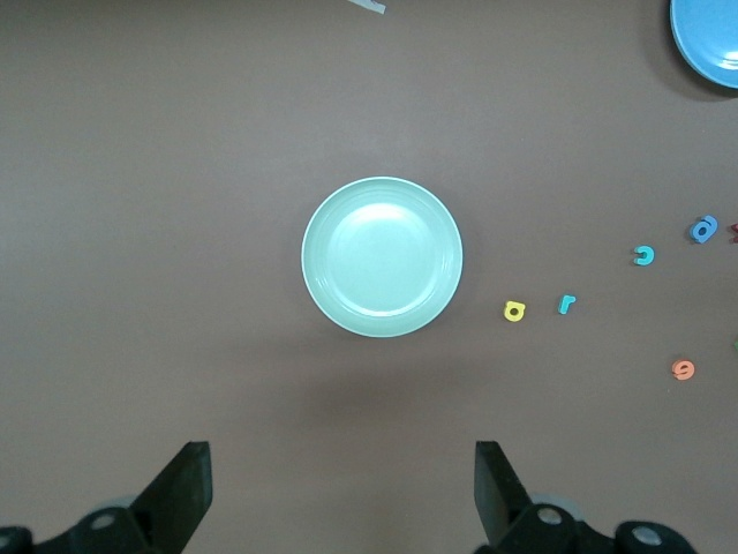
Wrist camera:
quick check: the green plate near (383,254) left or right of the tool tip
Format: JSON
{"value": "right"}

Along the approach direction, how far must the gripper still advance to reach the green plate in inches? Format: JSON
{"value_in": 16.0}

State the up/down offset of the green plate from the gripper's pointing line in the tool frame. Answer in inches. Format: JSON Use signs: + is up.
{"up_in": 2.4}

